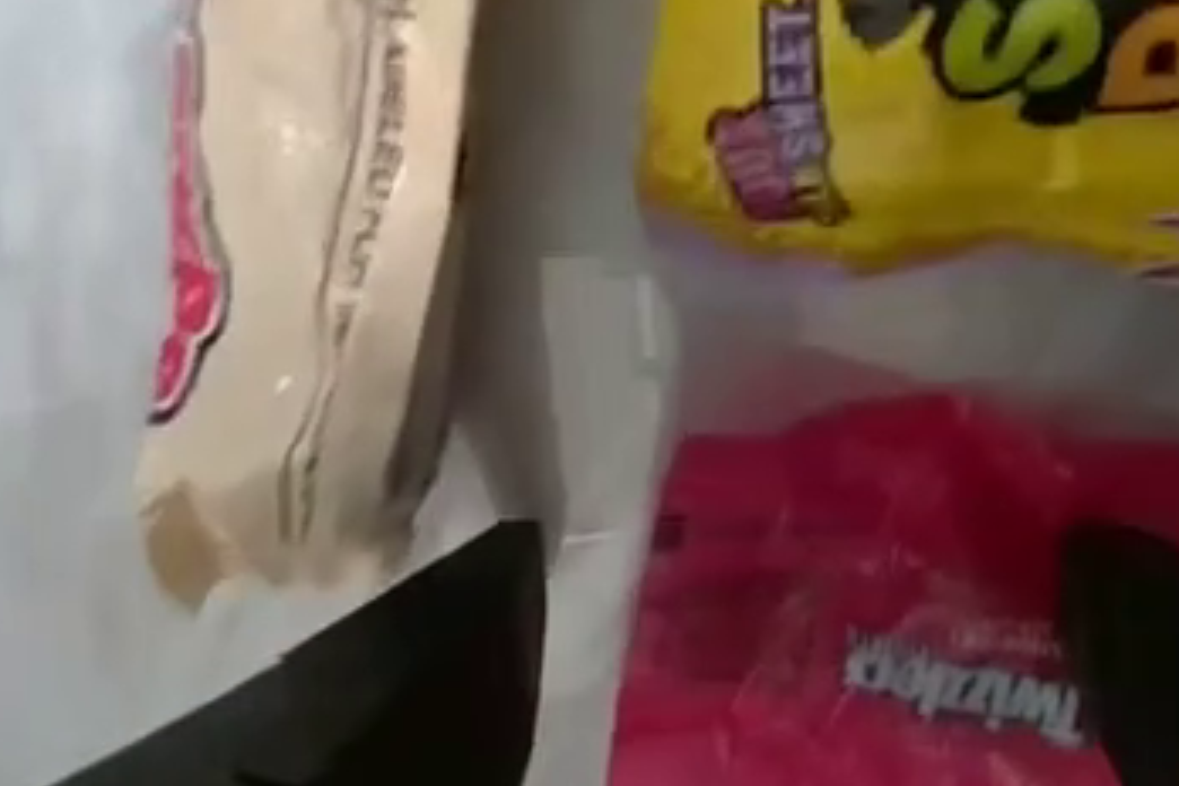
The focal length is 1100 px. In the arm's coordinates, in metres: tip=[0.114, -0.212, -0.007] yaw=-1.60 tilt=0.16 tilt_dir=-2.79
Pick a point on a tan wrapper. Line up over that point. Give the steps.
Tan wrapper: pixel (299, 143)
Where the gripper would land: (798, 579)
Error right in the picture ≈ -0.035 m
Error up in the picture ≈ 0.050 m
Picture right, in the arm's axes = (cos(yaw), sin(yaw)) = (cos(-1.60), sin(-1.60)) = (-0.029, -1.000)
Picture up, in the arm's axes = (-sin(yaw), cos(yaw)) = (1.000, -0.029)
Move = error right × picture right + error up × picture up = -0.035 × (-0.029, -1.000) + 0.050 × (1.000, -0.029) = (0.051, 0.034) m
Target = tip + move = (0.114, -0.212) + (0.051, 0.034) = (0.165, -0.178) m
Length of the move = √(0.051² + 0.034²) = 0.061 m
Lined up before moving (within 0.02 m)? 0.061 ≥ 0.02, so no
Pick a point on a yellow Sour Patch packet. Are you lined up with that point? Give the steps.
Yellow Sour Patch packet: pixel (1129, 5)
Where the gripper would land: (798, 579)
Error right in the picture ≈ 0.017 m
Error up in the picture ≈ 0.057 m
Picture right, in the arm's axes = (cos(yaw), sin(yaw)) = (cos(-1.60), sin(-1.60)) = (-0.029, -1.000)
Picture up, in the arm's axes = (-sin(yaw), cos(yaw)) = (1.000, -0.029)
Move = error right × picture right + error up × picture up = 0.017 × (-0.029, -1.000) + 0.057 × (1.000, -0.029) = (0.057, -0.019) m
Target = tip + move = (0.114, -0.212) + (0.057, -0.019) = (0.171, -0.231) m
Length of the move = √(0.057² + (-0.019)²) = 0.060 m
Lined up (within 0.02 m)? 0.060 ≥ 0.02, so no
